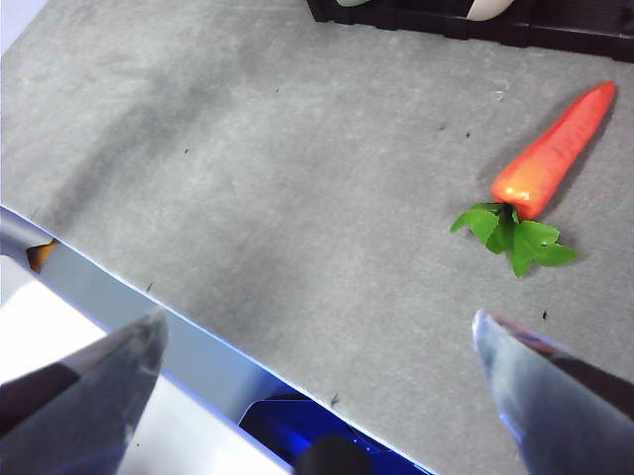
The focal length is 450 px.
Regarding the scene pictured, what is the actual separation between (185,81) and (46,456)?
0.548m

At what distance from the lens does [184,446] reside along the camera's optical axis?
371mm

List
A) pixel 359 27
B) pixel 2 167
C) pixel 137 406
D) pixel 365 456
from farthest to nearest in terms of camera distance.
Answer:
pixel 2 167 > pixel 359 27 > pixel 365 456 > pixel 137 406

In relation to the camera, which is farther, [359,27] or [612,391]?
[359,27]

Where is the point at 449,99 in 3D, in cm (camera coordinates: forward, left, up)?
(41.6, -11.6, 12.7)

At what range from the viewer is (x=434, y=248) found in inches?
14.30

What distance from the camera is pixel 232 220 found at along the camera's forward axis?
44.5 centimetres

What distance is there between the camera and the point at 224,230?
0.444 m

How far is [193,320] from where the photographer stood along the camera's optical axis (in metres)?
0.412

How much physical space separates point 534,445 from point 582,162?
12.13 inches

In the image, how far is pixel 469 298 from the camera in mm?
338

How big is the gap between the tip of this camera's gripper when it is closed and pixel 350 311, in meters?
0.235

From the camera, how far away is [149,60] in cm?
60.6

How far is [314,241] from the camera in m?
0.403

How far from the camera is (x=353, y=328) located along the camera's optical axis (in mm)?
359

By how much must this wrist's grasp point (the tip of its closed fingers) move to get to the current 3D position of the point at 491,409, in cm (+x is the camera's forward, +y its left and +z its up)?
(17.0, -11.3, -9.1)

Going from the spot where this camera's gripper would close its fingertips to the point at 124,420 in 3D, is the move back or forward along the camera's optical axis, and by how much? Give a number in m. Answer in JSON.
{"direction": "back", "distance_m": 0.028}

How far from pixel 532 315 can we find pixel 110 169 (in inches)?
18.94

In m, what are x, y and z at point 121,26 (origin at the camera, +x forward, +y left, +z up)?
(0.666, 0.302, 0.313)

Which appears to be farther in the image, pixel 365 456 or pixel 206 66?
pixel 206 66

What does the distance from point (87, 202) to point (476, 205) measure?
17.22 inches

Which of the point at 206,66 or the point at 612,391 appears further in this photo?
the point at 206,66

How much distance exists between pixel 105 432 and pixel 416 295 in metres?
0.281

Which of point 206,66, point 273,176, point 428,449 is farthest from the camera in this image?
point 206,66

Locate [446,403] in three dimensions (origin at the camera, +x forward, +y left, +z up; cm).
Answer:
(31.5, -8.5, -11.7)

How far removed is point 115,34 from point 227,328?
1.690ft

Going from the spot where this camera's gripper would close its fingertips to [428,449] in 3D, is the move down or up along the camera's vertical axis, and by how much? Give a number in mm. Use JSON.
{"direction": "down", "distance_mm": 120}
